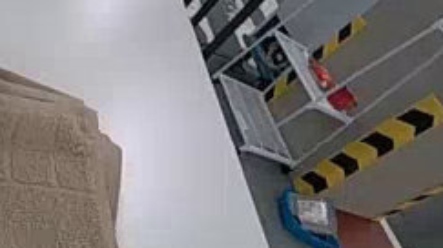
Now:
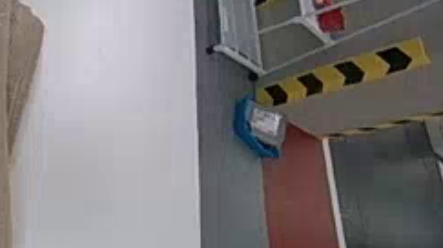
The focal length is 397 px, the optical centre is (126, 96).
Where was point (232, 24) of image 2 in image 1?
[250, 123]
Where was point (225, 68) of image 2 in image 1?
[256, 166]
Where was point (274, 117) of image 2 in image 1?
[320, 205]
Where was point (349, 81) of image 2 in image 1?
[381, 152]
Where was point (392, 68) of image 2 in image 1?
[418, 129]
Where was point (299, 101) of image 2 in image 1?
[340, 183]
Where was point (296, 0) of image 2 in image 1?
[302, 89]
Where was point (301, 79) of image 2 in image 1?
[334, 160]
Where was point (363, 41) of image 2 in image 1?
[380, 110]
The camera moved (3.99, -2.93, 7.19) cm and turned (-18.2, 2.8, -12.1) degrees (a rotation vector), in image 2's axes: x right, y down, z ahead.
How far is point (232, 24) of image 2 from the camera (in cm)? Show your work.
Match in image 1: (250, 123)
Lens distortion: small
Without the rotation = (250, 123) rotated by (18.2, -2.8, 12.1) degrees = (236, 20)
Disparity in x = 236 - 232 = 4 px, too small to triangulate
Estimated depth ≈ 211.2 cm
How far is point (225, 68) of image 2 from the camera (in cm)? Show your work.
Match in image 1: (256, 166)
Lens distortion: small
Without the rotation = (256, 166) rotated by (18.2, -2.8, 12.1) degrees = (229, 63)
Disparity in y = 63 - 68 = -5 px, too small to triangulate
Estimated depth ≈ 209.6 cm
